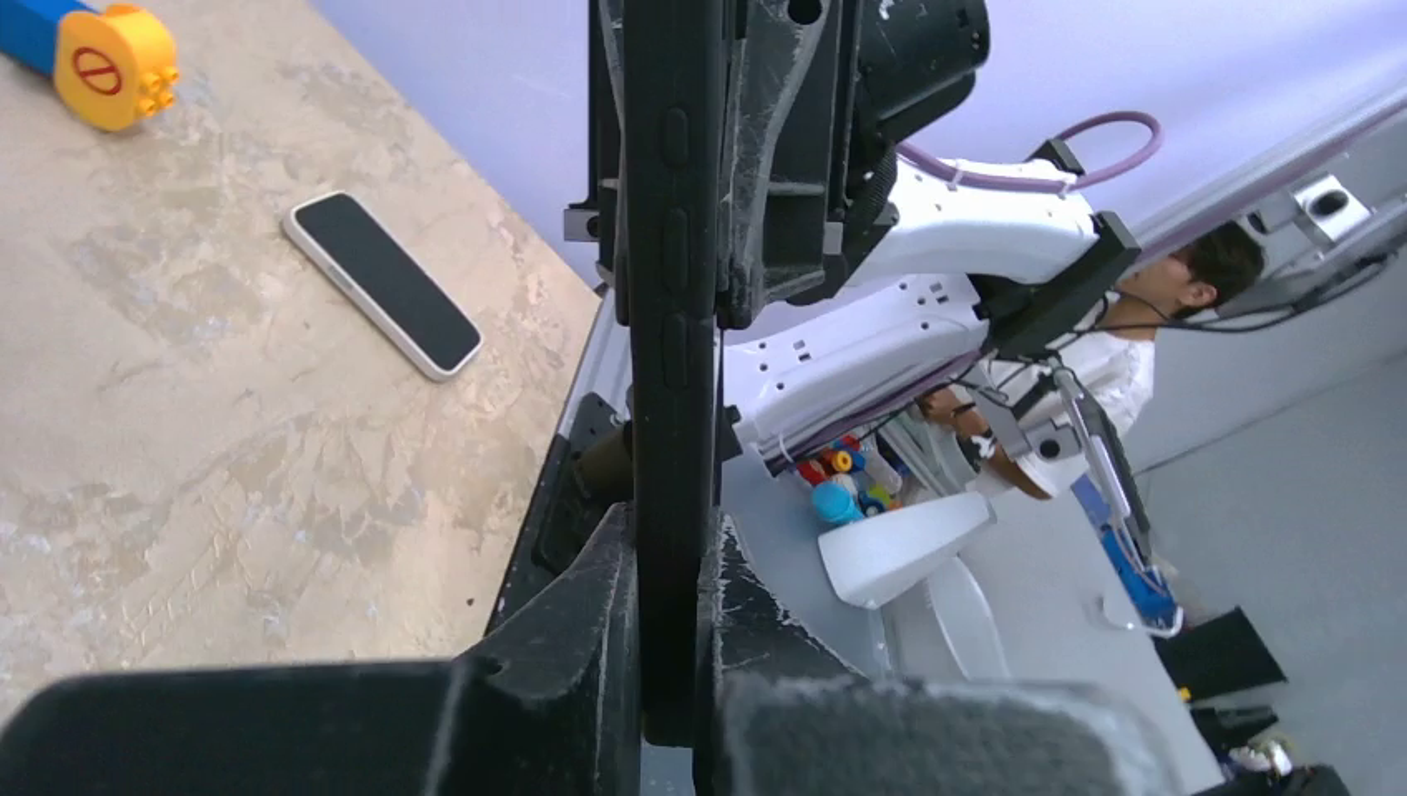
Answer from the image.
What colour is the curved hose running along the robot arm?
The hose is purple.

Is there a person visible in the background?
Yes, a person with dark hair is visible in the background.

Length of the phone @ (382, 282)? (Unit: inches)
6.0 inches.

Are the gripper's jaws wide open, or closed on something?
The jaws are closed on a thin black object held between them.

